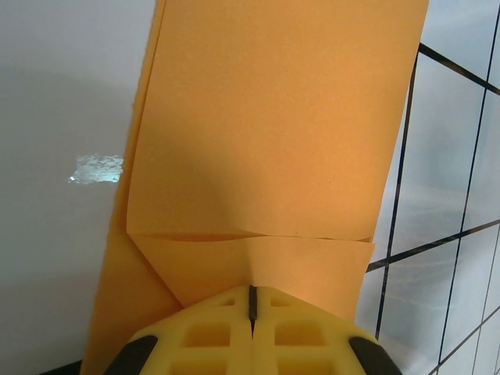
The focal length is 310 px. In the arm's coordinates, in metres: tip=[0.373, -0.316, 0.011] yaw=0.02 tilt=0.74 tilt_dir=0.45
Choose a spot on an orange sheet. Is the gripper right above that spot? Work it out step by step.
Orange sheet: at (268, 109)
Where the gripper would land: (247, 298)
Gap right in the picture ≈ 0.007 m
Gap up in the picture ≈ 0.057 m
Picture right, in the arm's axes = (cos(yaw), sin(yaw)) = (cos(0.02), sin(0.02)) = (1.000, 0.020)
Picture up, in the arm's axes = (-sin(yaw), cos(yaw)) = (-0.020, 1.000)
Move = gap right * picture right + gap up * picture up = 0.007 * (1.000, 0.020) + 0.057 * (-0.020, 1.000) = (0.006, 0.057) m
Target = tip + move = (0.373, -0.316) + (0.006, 0.057) = (0.379, -0.259) m
Distance to move = sqrt(0.006^2 + 0.057^2) = 0.057 m
Lined up (within 0.02 m)? 0.057 >= 0.02, so no
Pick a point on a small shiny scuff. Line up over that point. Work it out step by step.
Small shiny scuff: at (94, 168)
Where the gripper would land: (247, 298)
Gap right in the picture ≈ -0.040 m
Gap up in the picture ≈ 0.044 m
Picture right, in the arm's axes = (cos(yaw), sin(yaw)) = (cos(0.02), sin(0.02)) = (1.000, 0.020)
Picture up, in the arm's axes = (-sin(yaw), cos(yaw)) = (-0.020, 1.000)
Move = gap right * picture right + gap up * picture up = -0.040 * (1.000, 0.020) + 0.044 * (-0.020, 1.000) = (-0.041, 0.043) m
Target = tip + move = (0.373, -0.316) + (-0.041, 0.043) = (0.332, -0.273) m
Distance to move = sqrt((-0.041)^2 + 0.043^2) = 0.059 m
Already lined up (within 0.02 m)? 0.059 >= 0.02, so no
